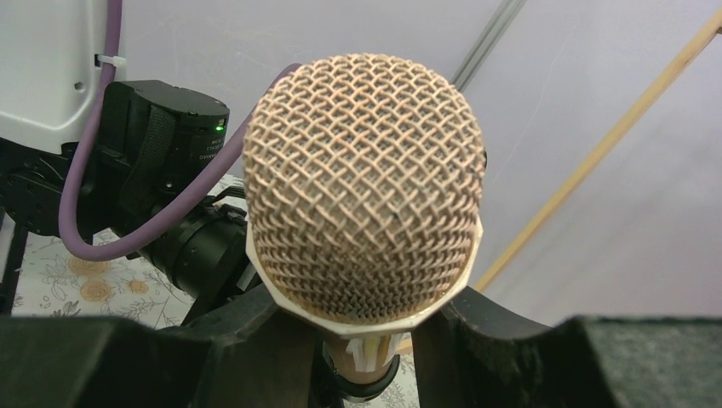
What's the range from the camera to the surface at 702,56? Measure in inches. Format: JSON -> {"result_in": 22.4}
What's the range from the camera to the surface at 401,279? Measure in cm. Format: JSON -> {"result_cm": 6.8}
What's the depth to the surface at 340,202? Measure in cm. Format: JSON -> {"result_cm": 6.1}
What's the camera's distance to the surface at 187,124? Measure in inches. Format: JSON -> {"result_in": 8.5}
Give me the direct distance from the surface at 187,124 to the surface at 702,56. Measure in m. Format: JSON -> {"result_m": 0.748}
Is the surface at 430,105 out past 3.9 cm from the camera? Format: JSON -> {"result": true}
